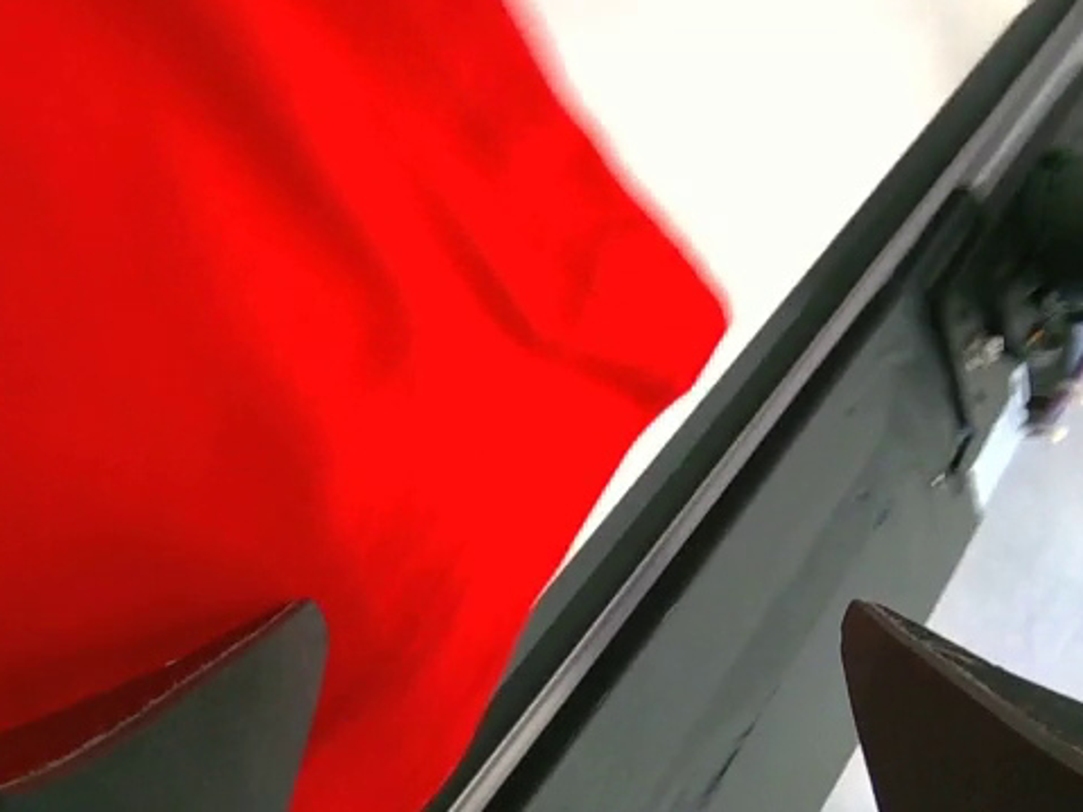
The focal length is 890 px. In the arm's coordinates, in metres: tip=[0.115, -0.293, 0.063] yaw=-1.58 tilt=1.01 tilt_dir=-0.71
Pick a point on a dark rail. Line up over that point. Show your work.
Dark rail: at (720, 709)
Spot straight below the gripper: (407, 584)
Error right in the picture ≈ 0.119 m
Error up in the picture ≈ -0.063 m
Picture right, in the arm's axes = (cos(yaw), sin(yaw)) = (cos(-1.58), sin(-1.58)) = (-0.009, -1.000)
Picture up, in the arm's axes = (-sin(yaw), cos(yaw)) = (1.000, -0.009)
Move = error right × picture right + error up × picture up = 0.119 × (-0.009, -1.000) + (-0.063) × (1.000, -0.009) = (-0.064, -0.118) m
New position = tip + move = (0.115, -0.293) + (-0.064, -0.118) = (0.051, -0.411) m
Length of the move = √((-0.064)² + (-0.118)²) = 0.134 m
Lined up already (within 0.02 m)? 0.134 ≥ 0.02, so no
